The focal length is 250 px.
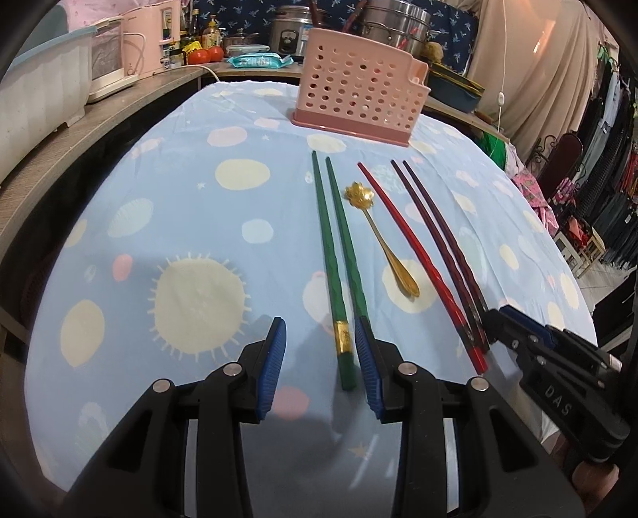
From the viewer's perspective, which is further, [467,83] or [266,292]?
[467,83]

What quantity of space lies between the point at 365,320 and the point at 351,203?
0.13 metres

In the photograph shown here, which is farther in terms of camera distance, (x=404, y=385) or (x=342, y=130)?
(x=342, y=130)

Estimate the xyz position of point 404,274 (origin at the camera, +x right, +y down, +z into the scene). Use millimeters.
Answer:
(62, 12, 173)

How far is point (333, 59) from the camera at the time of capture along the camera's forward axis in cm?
23.6

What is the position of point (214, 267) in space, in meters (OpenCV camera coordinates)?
(-0.068, 0.006, 0.150)

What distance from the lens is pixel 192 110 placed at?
0.30m

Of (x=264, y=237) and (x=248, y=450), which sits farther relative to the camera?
(x=264, y=237)

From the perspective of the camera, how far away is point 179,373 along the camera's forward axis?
4.18 inches

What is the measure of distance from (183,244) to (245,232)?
48mm

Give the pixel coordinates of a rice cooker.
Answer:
(288, 34)

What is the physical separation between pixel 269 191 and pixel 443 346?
0.18 metres

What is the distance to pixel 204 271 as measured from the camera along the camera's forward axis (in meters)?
0.15

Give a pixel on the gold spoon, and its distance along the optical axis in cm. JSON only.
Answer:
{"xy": [382, 243], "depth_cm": 19.2}

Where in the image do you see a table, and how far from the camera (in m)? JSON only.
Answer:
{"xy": [191, 207], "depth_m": 0.178}

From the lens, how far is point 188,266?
0.478 ft

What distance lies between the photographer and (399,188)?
0.25 meters

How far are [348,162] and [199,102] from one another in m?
0.31

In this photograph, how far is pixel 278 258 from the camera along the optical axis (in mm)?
164

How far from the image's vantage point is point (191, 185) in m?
0.19
